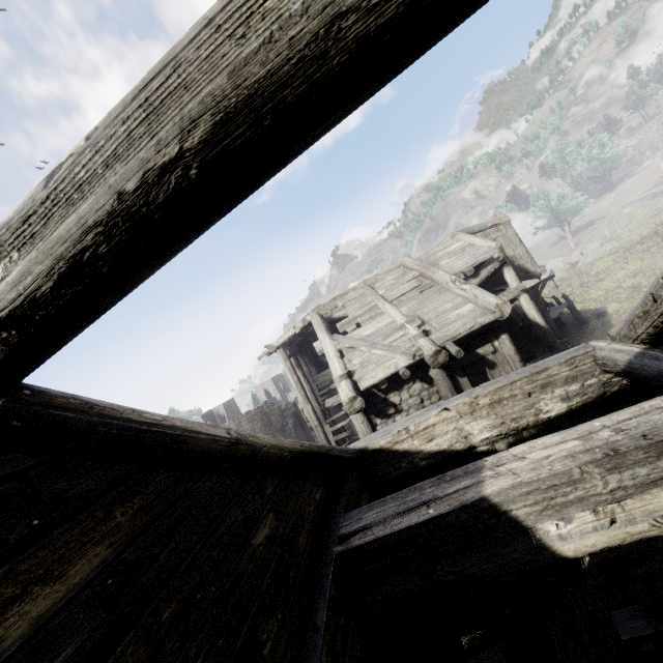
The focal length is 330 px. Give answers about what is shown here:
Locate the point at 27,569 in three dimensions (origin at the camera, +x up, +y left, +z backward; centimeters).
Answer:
(-99, 126, -138)

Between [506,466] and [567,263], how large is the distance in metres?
47.7

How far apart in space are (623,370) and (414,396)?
5487 mm

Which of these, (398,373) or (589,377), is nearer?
(589,377)

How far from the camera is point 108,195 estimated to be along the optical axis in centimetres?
105

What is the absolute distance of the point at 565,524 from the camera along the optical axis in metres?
2.82

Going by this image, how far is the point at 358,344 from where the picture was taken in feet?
34.8

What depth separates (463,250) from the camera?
1298 centimetres

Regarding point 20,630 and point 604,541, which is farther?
point 604,541

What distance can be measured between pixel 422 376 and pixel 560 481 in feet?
22.0

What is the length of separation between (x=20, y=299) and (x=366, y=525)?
3.39m

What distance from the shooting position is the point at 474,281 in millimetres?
11953

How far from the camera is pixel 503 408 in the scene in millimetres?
5234

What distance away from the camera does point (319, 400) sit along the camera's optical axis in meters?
17.9

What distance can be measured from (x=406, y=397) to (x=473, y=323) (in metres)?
2.76

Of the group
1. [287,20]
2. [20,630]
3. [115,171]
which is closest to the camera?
[287,20]

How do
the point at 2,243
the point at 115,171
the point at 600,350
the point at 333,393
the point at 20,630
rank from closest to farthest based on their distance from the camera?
the point at 115,171 → the point at 2,243 → the point at 20,630 → the point at 600,350 → the point at 333,393

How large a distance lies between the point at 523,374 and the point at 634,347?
1.37 m

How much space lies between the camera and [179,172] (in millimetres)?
1029

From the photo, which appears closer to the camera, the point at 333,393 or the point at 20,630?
the point at 20,630

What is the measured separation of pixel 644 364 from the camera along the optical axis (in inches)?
156

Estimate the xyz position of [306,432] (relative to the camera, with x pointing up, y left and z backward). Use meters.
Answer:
(-10.31, 2.59, -33.84)

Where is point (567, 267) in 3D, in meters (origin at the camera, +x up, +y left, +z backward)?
(7.89, -29.17, -41.03)
